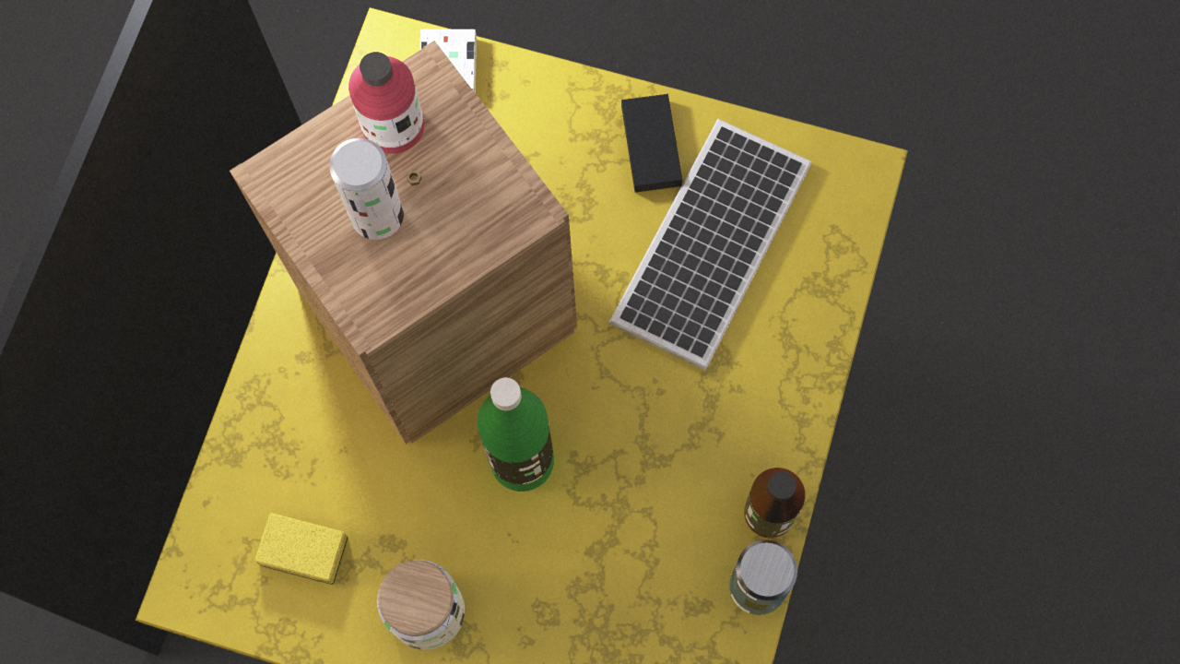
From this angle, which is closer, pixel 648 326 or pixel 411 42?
pixel 648 326

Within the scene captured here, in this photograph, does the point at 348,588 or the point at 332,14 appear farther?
the point at 332,14

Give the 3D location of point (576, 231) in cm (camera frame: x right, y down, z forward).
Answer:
(-1.7, -12.4, 200.5)

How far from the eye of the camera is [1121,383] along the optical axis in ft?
9.015

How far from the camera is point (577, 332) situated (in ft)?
6.448

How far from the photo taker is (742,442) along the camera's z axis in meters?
1.921

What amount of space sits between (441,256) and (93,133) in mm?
522

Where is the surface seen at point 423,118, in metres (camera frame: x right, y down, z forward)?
(-0.169, -0.217, 1.646)

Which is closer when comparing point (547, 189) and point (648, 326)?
point (547, 189)

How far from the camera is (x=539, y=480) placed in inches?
74.06

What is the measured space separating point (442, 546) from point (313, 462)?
18.5cm

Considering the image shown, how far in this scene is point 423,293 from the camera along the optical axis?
1596 mm

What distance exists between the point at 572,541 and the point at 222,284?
0.830 metres

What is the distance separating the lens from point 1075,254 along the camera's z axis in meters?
2.819

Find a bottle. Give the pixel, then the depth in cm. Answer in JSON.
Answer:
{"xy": [773, 503], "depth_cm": 176.7}

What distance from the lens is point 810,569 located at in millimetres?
2661

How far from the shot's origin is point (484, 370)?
1.863 meters

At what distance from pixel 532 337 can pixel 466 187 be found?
0.959 feet
